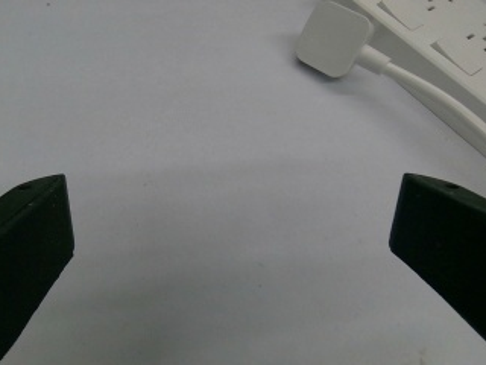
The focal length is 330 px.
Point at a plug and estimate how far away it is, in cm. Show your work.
Position in the image: (334, 38)
Opposite edges: (306, 26), (359, 52)
Size in the image = √((359 − 306)² + (52 − 26)²) = 59 px
Physical size ≈ 3.6 cm
Distance from the camera = focal length × physical size / size in the image = 330 × 3.6 / 59 = 20.1 cm
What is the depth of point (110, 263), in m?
0.14
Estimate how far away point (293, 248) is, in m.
0.16
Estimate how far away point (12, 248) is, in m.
0.07
